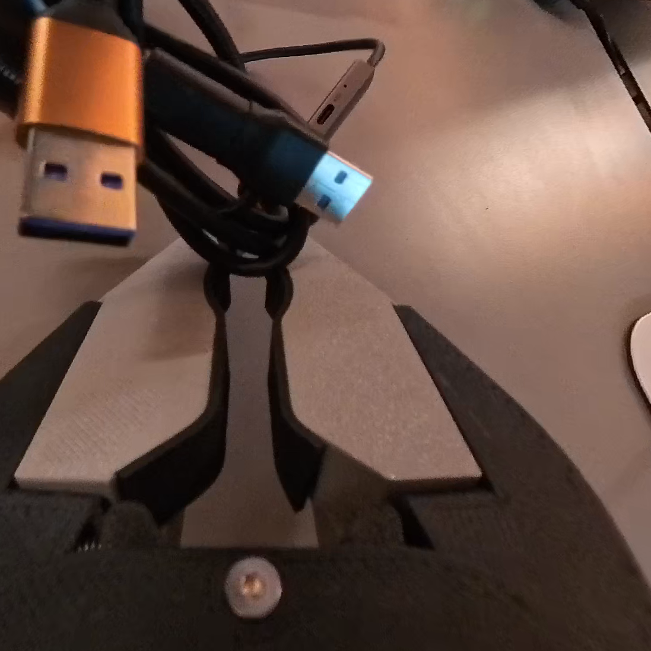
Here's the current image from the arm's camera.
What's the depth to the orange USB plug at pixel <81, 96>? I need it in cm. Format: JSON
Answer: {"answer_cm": 5.0}
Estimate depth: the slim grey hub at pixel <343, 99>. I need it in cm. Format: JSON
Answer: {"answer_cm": 15.5}
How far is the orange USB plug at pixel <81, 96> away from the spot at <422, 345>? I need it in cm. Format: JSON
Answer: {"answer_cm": 6.8}
